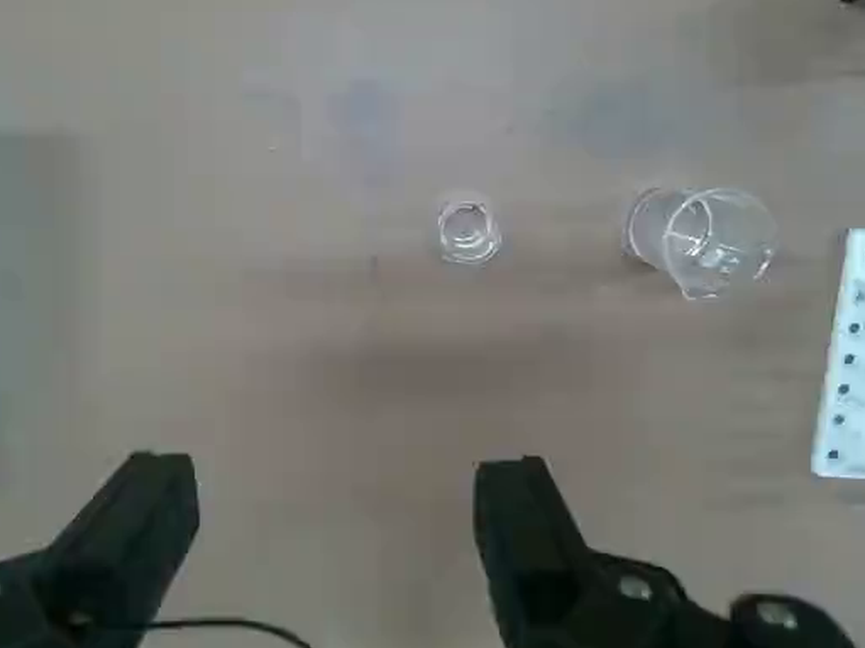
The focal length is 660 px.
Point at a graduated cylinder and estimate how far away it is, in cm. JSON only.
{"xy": [701, 237], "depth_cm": 55.3}
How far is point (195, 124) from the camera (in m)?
0.561
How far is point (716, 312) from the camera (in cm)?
56.5
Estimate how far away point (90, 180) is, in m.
0.574
